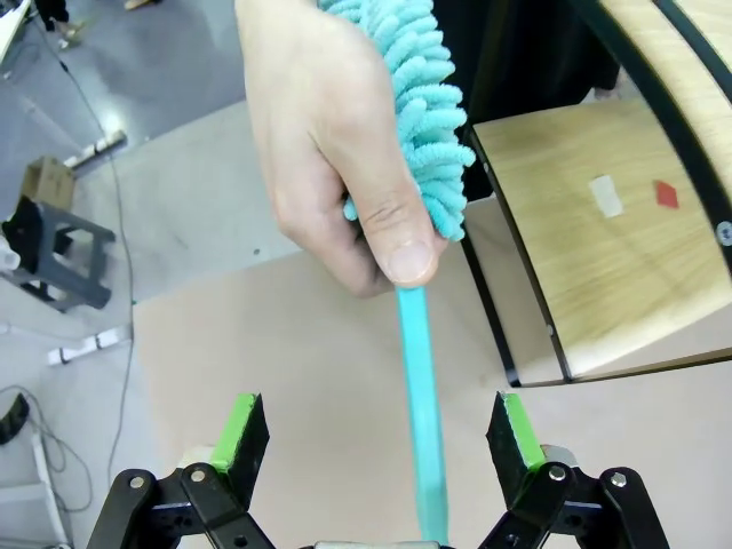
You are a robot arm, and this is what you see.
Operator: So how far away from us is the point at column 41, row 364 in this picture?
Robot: ~54.2 inches.
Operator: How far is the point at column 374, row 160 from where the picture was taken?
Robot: ~5.1 inches.
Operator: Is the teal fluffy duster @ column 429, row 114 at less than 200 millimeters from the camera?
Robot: Yes.
